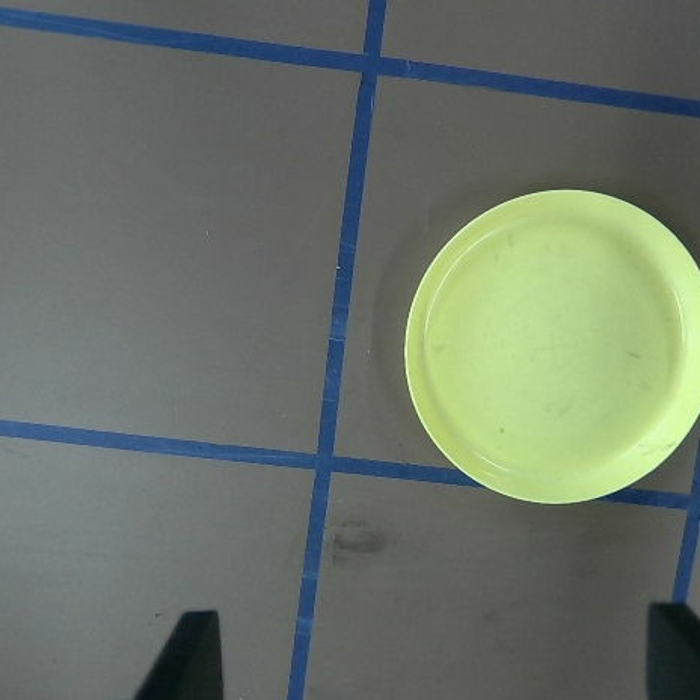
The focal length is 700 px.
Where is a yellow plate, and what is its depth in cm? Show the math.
Location: (561, 323)
Edges: (448, 457), (672, 233)
Size in pixels = √((672 - 448)² + (457 - 233)²) = 317 px
Physical size ≈ 18.6 cm
Distance = focal length × physical size / size in pixels = 700 × 18.6 / 317 = 41.1 cm
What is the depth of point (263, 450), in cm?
43.1
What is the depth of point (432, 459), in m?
0.435
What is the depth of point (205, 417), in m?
0.427
